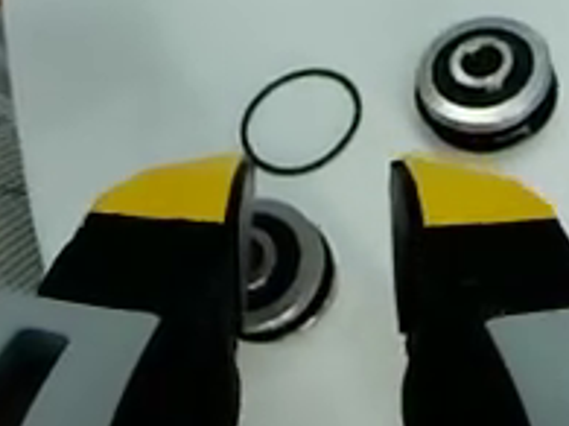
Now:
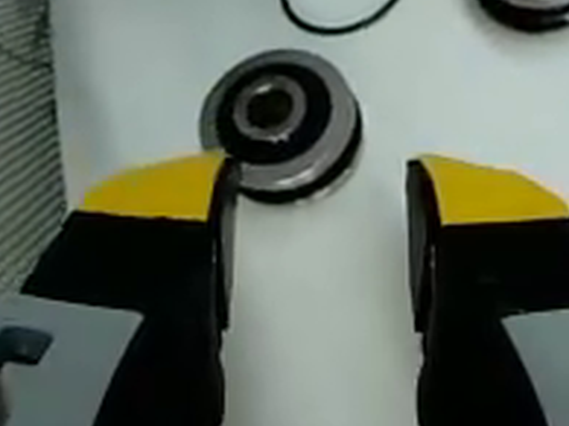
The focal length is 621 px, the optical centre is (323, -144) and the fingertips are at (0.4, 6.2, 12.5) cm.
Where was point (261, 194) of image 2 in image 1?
[248, 335]
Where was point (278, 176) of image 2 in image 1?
[261, 320]
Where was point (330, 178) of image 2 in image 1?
[311, 312]
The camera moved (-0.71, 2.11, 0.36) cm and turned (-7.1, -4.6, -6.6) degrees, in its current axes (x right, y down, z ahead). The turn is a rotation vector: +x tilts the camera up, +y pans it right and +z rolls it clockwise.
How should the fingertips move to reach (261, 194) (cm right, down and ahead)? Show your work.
Same point in image 1: (248, 335)
Lens distortion: too large to triangulate
Estimated depth ≈ 13.7 cm
Right of the camera ≈ -1.5 cm
Down from the camera ≈ 8.3 cm
From the fingertips = (right, down, depth) - fingertips = (-1.5, 8.3, 13.7) - (0.4, 6.2, 12.5) = (-1.9, 2.1, 1.2) cm
Would the fingertips close on that exact spot? no
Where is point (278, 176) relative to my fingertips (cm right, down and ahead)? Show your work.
Same point in image 1: (261, 320)
Lens distortion: too large to triangulate
Estimated depth ≈ 13.5 cm
Right of the camera ≈ -1.1 cm
Down from the camera ≈ 7.7 cm
From the fingertips = (right, down, depth) - fingertips = (-1.1, 7.7, 13.5) - (0.4, 6.2, 12.5) = (-1.5, 1.5, 1.0) cm
Would the fingertips close on that exact spot? maybe
